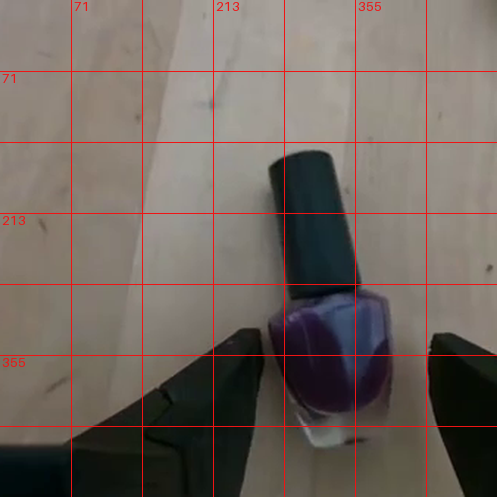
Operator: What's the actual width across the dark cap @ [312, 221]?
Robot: approximately 1.4 centimeters
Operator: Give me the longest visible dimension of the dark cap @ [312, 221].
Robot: approximately 3.2 centimeters
